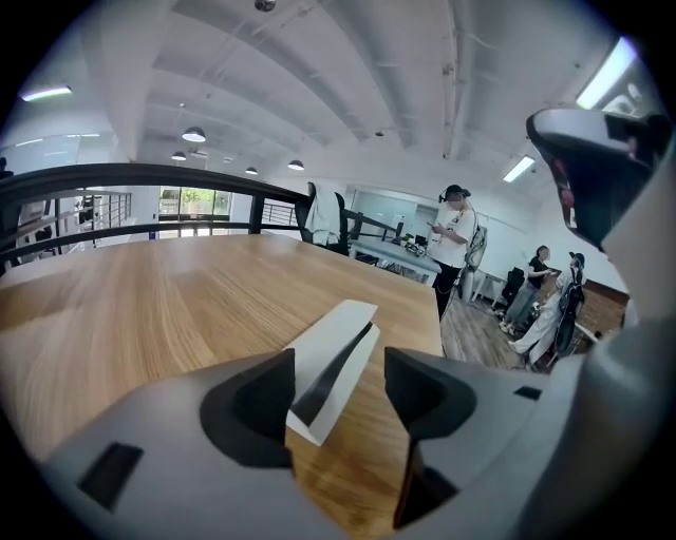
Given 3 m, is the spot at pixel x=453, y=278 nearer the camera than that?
Yes.
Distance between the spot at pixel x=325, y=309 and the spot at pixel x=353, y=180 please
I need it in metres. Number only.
5.02
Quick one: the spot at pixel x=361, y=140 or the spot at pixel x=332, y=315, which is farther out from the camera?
spot at pixel x=361, y=140
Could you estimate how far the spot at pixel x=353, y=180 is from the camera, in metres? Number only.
4.40
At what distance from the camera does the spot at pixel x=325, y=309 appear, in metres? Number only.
0.25
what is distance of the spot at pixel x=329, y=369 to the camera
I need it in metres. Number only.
0.14
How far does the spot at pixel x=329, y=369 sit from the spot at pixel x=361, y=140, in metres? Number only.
5.40
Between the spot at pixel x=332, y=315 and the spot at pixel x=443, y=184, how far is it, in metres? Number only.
4.66
